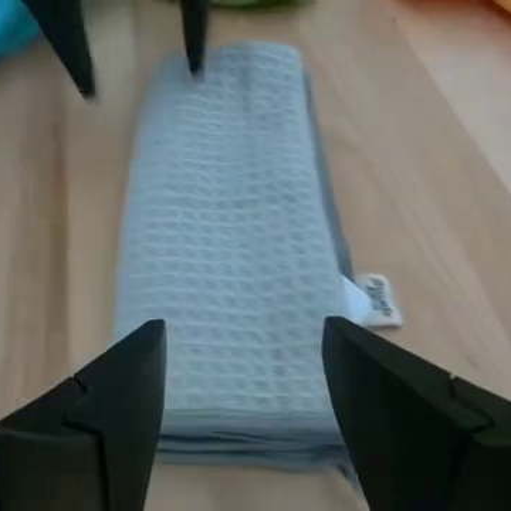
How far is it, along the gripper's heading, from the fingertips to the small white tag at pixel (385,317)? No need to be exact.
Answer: 3in
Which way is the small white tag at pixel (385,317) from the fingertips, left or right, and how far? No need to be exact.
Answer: right: 3in
